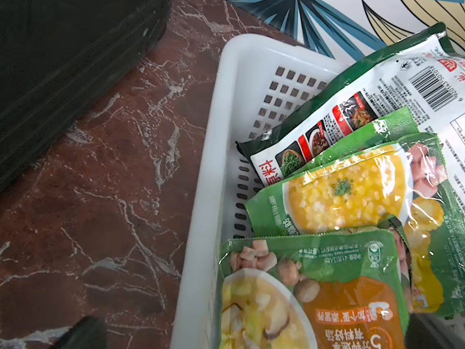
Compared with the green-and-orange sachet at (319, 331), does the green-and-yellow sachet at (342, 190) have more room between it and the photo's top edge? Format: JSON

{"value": "no"}

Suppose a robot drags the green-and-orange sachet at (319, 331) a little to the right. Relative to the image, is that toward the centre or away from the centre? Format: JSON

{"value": "away from the centre"}

